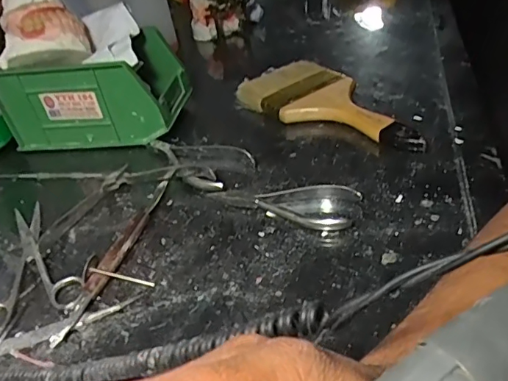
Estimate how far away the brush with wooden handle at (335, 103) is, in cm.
49.9
